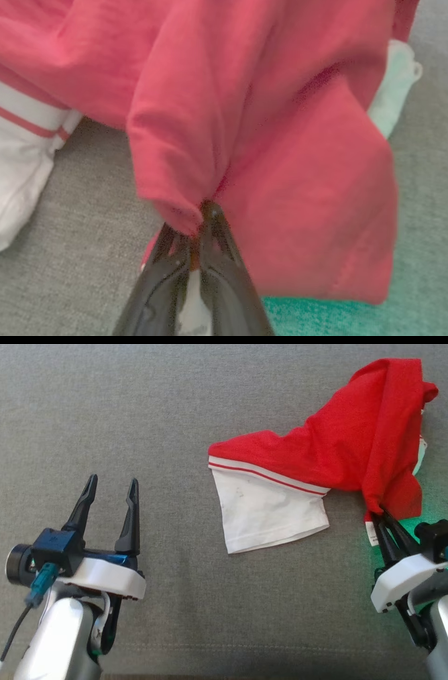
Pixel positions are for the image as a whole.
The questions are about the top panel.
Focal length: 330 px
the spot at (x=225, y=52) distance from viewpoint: 90 millimeters
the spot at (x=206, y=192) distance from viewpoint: 95 millimeters
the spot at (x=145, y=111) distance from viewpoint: 82 millimeters
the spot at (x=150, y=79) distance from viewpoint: 86 millimeters
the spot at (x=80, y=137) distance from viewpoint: 133 millimeters
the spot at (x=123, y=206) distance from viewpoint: 117 millimeters
